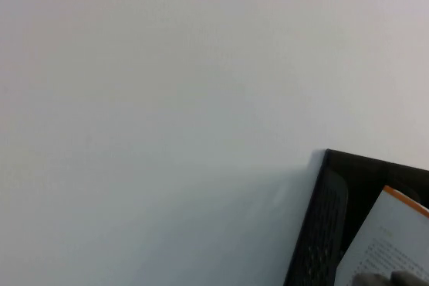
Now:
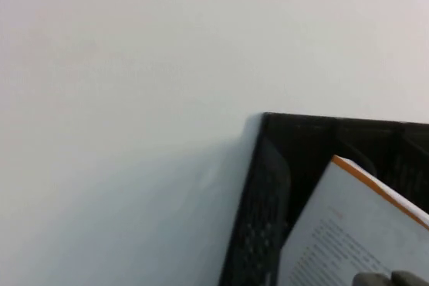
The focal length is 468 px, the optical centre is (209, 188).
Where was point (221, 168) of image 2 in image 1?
[291, 192]
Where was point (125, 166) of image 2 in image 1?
[217, 180]
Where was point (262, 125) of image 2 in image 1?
[325, 159]
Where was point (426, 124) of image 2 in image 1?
out of view
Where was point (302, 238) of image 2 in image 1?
[356, 255]
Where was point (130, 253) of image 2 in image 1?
[209, 257]
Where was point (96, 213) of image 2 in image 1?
[189, 216]
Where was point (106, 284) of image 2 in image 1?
[186, 282]
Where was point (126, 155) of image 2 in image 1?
[220, 171]
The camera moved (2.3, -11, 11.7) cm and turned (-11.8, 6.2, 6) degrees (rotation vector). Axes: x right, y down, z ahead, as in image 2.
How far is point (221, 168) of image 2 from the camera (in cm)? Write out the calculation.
In image 1: (291, 192)
Lens distortion: small
Corrected for the turn = (291, 192) rotated by (11.8, -6.2, -6) degrees = (236, 89)
Parallax in y = 89 - 168 = -79 px
Pixels from centre = 89 - 188 = -99 px
Depth = (focal length · move down - pixels from centre · move ahead) / parallax = (468 · (-11) - (-99) · 11.7) / (-79) = (-5148 - (-1158.3)) / (-79) = -3989.7 / (-79) = 50.5 cm
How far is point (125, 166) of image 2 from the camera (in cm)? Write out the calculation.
In image 1: (217, 180)
Lens distortion: small
Corrected for the turn = (217, 180) rotated by (11.8, -6.2, -6) degrees = (160, 84)
Parallax in y = 84 - 166 = -82 px
Pixels from centre = 84 - 188 = -104 px
Depth = (focal length · move down - pixels from centre · move ahead) / parallax = (468 · (-11) - (-104) · 11.7) / (-82) = (-5148 - (-1216.8)) / (-82) = -3931.2 / (-82) = 47.9 cm
